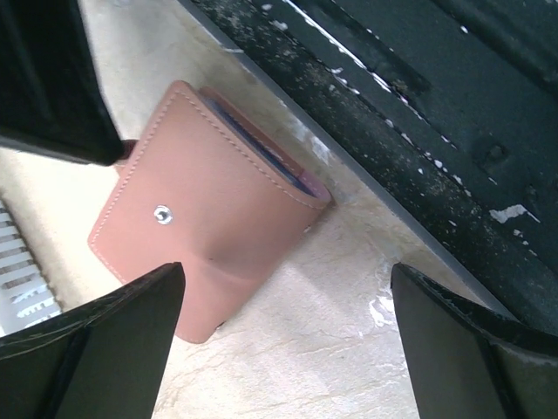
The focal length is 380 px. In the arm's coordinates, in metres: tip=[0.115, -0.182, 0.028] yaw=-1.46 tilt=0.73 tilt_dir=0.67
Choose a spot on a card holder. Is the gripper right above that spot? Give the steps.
Card holder: at (207, 209)
Spot straight below the gripper: (310, 255)
Gap right in the image ≈ -0.034 m
Gap up in the image ≈ 0.024 m
Image right, in the arm's axes = (cos(yaw), sin(yaw)) = (cos(-1.46), sin(-1.46)) = (0.111, -0.994)
Image up, in the arm's axes = (-sin(yaw), cos(yaw)) = (0.994, 0.111)
Move = gap right * image right + gap up * image up = -0.034 * (0.111, -0.994) + 0.024 * (0.994, 0.111) = (0.020, 0.036) m
Goal = tip + move = (0.115, -0.182) + (0.020, 0.036) = (0.135, -0.146) m
Length of the move = sqrt(0.020^2 + 0.036^2) = 0.041 m
Lined up (within 0.02 m)? 0.041 >= 0.02, so no
